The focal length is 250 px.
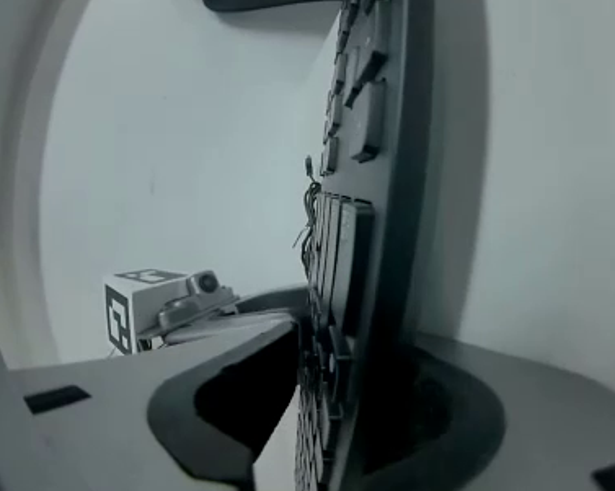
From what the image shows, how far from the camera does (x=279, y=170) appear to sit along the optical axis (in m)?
0.495

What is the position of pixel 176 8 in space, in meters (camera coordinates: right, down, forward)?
(-0.314, -0.515, 0.369)

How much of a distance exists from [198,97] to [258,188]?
23.2 cm

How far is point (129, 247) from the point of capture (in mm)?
464

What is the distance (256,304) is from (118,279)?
12.0 cm

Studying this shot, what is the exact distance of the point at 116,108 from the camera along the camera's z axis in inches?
15.71

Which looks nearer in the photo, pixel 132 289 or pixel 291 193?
pixel 132 289

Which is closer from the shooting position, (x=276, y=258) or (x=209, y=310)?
(x=209, y=310)

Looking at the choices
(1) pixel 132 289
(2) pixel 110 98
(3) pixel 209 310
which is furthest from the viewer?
(2) pixel 110 98

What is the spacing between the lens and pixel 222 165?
1.542 feet

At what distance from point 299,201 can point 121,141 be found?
40.0 centimetres

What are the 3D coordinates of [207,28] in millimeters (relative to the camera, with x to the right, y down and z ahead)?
(-233, -463, 396)

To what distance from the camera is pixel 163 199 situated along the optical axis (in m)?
0.460

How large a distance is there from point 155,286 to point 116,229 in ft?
1.298

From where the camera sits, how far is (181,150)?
0.447m

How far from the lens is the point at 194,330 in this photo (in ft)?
0.547

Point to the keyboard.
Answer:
(372,92)

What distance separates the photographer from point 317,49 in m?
0.453
